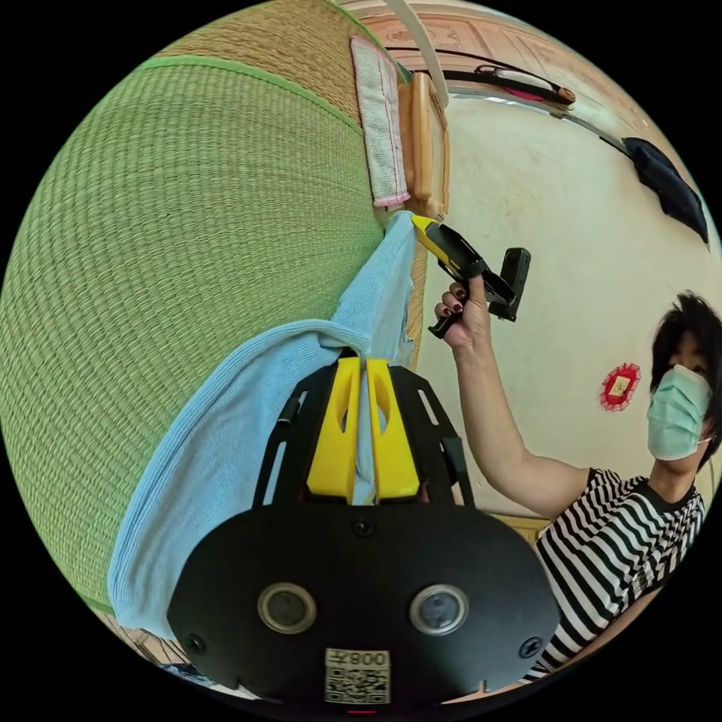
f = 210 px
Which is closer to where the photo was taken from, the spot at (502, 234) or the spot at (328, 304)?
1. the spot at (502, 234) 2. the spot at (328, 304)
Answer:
2
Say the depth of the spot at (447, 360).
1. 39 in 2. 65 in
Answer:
1
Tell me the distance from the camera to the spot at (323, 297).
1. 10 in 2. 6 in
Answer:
1
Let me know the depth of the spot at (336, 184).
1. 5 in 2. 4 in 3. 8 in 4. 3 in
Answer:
3
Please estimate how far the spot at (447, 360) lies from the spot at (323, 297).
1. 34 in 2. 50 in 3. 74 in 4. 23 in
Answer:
1
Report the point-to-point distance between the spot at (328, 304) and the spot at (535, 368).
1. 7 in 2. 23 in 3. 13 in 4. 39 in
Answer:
4
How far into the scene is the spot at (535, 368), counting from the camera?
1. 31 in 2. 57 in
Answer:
1
